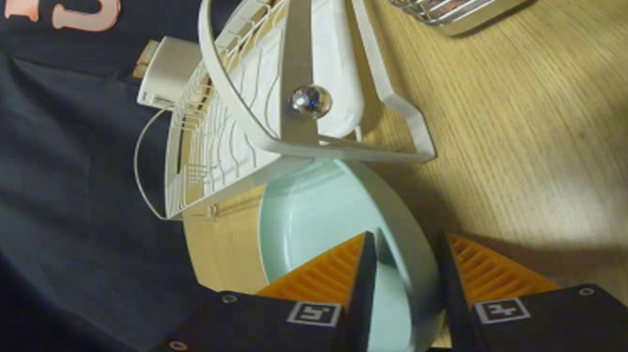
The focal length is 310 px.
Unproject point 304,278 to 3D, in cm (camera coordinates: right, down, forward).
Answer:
(-0.6, 4.4, 11.2)

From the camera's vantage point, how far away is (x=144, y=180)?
1.073 metres

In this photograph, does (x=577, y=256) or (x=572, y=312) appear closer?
(x=572, y=312)

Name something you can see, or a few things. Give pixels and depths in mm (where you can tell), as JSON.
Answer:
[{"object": "cream dish rack", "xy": [271, 64]}, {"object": "pale green plate", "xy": [322, 224]}, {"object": "wooden table", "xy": [611, 92], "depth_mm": 79}, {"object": "cream box", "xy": [169, 69], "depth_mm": 640}]

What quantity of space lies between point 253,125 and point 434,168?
4.03 inches

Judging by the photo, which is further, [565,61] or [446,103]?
[446,103]

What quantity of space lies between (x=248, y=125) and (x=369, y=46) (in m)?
0.133

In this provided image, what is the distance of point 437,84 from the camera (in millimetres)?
161

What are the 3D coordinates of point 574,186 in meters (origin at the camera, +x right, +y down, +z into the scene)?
(0.106, 0.010, 0.095)

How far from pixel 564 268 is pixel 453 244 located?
0.055 metres

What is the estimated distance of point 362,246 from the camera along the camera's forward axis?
13.5 cm

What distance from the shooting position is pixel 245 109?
113 millimetres

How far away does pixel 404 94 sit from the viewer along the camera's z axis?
0.597 feet

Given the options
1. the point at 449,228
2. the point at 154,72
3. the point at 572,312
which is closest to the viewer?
the point at 572,312

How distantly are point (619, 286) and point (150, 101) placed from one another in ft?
2.599

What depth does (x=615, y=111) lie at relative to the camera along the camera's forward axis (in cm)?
7.9

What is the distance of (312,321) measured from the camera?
7.8cm

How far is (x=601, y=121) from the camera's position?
0.277 feet
